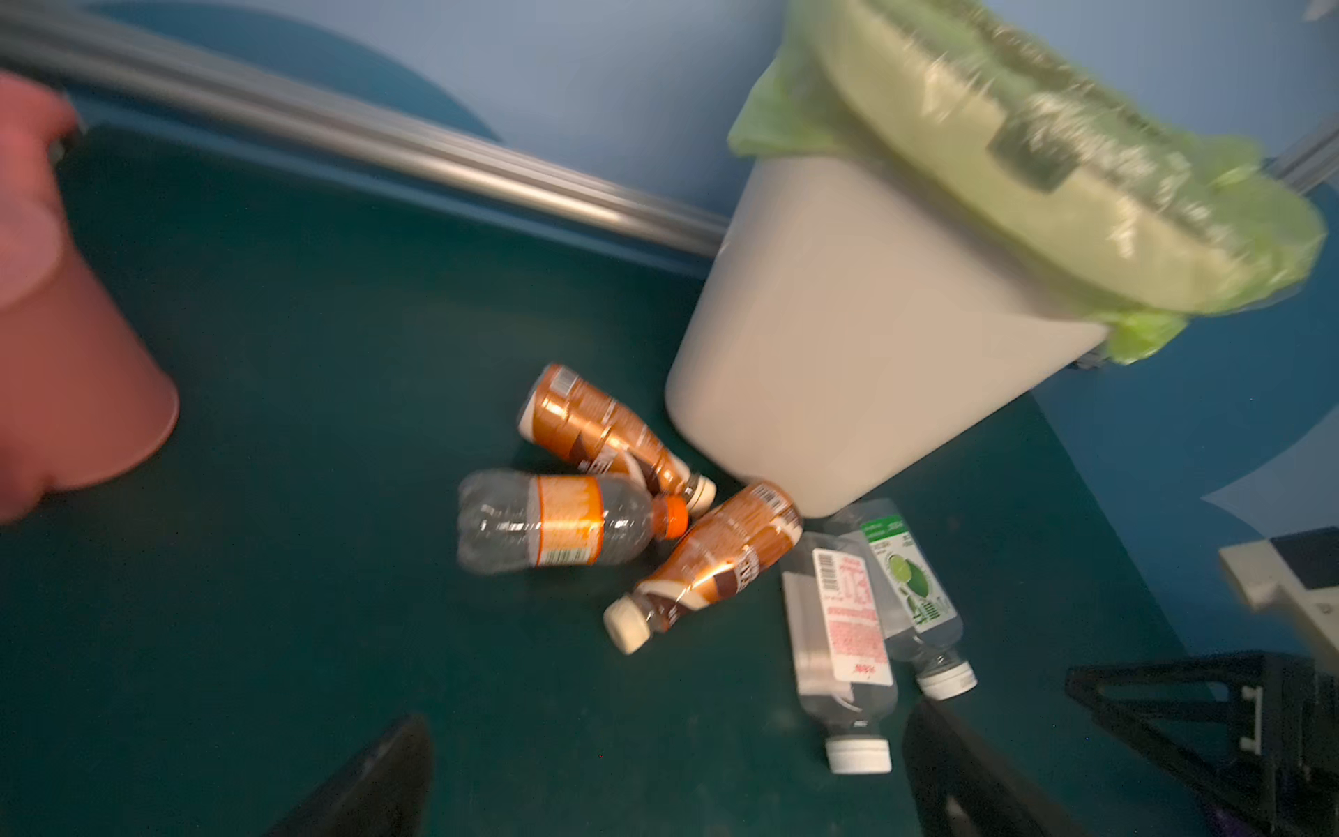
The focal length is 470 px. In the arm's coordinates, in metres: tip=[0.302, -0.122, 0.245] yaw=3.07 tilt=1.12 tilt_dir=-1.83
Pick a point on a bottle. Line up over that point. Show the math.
Bottle: at (532, 521)
Spot straight below the gripper: (520, 782)
Error right in the picture ≈ -0.019 m (as if seen from straight overhead; perspective puts the point's pixel right of the landing spot)
Error up in the picture ≈ 0.123 m
Picture right, in the arm's axes = (cos(yaw), sin(yaw)) = (cos(3.07), sin(3.07)) = (-0.997, 0.072)
Picture up, in the arm's axes = (-sin(yaw), cos(yaw)) = (-0.072, -0.997)
Move = error right * picture right + error up * picture up = -0.019 * (-0.997, 0.072) + 0.123 * (-0.072, -0.997) = (0.010, -0.124) m
New position = tip + move = (0.302, -0.122) + (0.010, -0.124) = (0.312, -0.246) m
Distance to move = sqrt(0.010^2 + (-0.124)^2) = 0.124 m
Lined up before moving (within 0.02 m)? 0.124 >= 0.02, so no
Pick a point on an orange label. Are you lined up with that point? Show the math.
Orange label: at (569, 495)
Spot straight below the gripper: (520, 782)
Error right in the picture ≈ 0.001 m
Error up in the picture ≈ 0.142 m
Picture right, in the arm's axes = (cos(yaw), sin(yaw)) = (cos(3.07), sin(3.07)) = (-0.997, 0.072)
Picture up, in the arm's axes = (-sin(yaw), cos(yaw)) = (-0.072, -0.997)
Move = error right * picture right + error up * picture up = 0.001 * (-0.997, 0.072) + 0.142 * (-0.072, -0.997) = (-0.011, -0.142) m
New position = tip + move = (0.302, -0.122) + (-0.011, -0.142) = (0.291, -0.264) m
Distance to move = sqrt((-0.011)^2 + (-0.142)^2) = 0.142 m
Lined up (within 0.02 m)? 0.142 >= 0.02, so no
